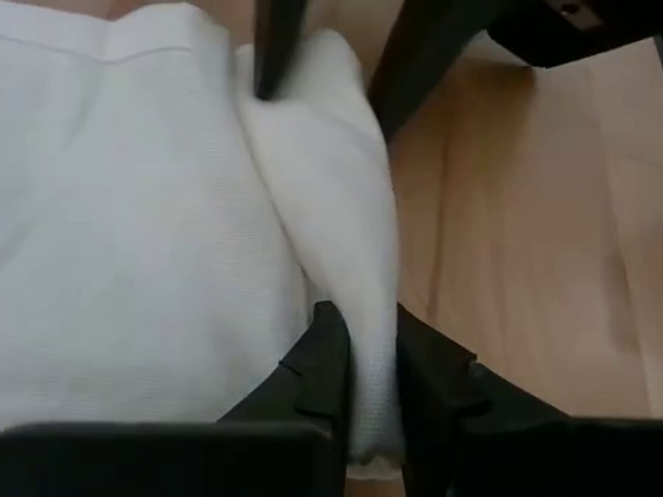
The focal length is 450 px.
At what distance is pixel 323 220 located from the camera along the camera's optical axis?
0.111 m

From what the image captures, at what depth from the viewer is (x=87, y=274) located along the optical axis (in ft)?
0.353

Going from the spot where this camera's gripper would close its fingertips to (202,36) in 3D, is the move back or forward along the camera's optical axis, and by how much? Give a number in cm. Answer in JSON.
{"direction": "forward", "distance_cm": 2.8}

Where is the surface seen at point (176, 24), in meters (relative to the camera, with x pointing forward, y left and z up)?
(0.137, 0.048, 0.069)

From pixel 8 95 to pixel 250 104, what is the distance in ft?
0.221

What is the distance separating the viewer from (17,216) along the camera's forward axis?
0.360 feet

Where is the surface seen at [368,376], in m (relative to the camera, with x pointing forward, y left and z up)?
(0.086, -0.007, -0.025)

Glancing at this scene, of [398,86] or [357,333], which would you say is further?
[398,86]

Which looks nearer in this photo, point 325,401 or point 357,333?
point 325,401

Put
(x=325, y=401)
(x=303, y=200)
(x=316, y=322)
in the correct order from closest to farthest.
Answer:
(x=325, y=401)
(x=316, y=322)
(x=303, y=200)

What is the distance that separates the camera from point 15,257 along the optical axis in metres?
0.106

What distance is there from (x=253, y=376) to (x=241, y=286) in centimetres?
2.2

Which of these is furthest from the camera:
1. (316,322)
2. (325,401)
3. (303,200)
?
(303,200)

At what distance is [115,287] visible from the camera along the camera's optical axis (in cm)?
10.8

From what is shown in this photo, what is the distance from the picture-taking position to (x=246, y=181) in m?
0.121

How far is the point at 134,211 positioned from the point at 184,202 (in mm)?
13

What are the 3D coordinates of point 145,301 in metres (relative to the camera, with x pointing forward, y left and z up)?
(0.108, 0.046, -0.013)

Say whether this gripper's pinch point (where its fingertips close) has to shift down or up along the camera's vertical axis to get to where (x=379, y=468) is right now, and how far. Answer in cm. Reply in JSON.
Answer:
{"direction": "down", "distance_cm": 2.3}

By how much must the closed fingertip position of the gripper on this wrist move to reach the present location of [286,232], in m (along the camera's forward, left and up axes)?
(0.008, 0.018, 0.025)

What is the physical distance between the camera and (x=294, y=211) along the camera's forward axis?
116 mm

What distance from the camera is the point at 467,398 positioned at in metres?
0.062

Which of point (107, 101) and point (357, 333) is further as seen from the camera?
point (107, 101)

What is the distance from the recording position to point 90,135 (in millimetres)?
121

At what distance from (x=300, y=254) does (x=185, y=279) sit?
0.096ft

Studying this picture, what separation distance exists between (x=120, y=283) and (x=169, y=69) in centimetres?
6.6

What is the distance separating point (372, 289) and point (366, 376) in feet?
0.066

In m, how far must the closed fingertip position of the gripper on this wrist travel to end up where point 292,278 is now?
0.021
